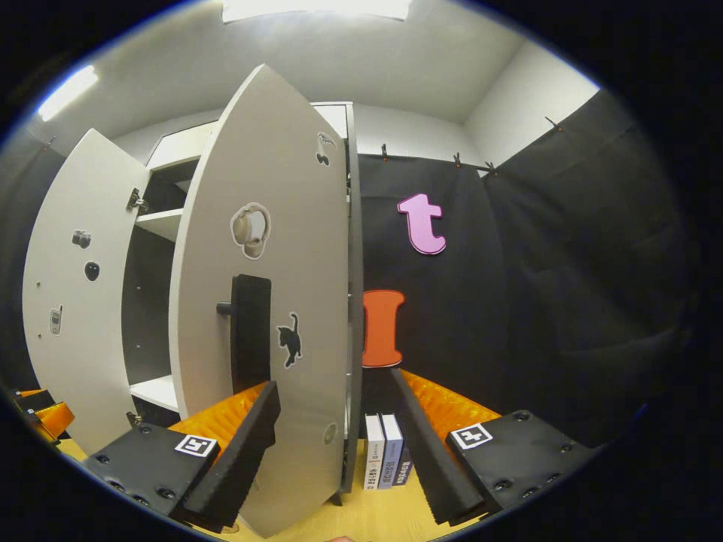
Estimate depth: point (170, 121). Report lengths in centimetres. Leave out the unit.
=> 121.7
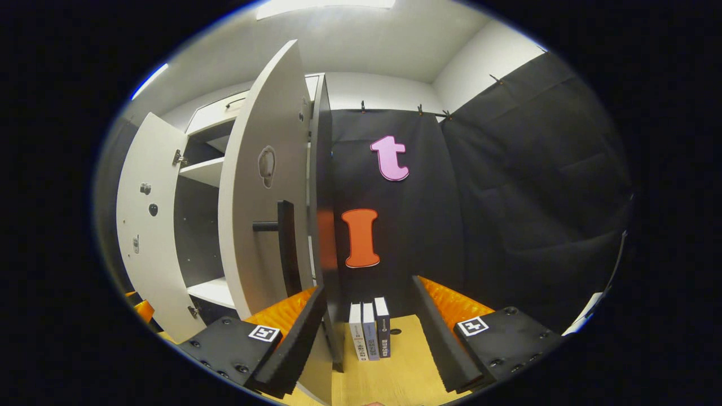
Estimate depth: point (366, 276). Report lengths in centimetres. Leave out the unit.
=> 79.3
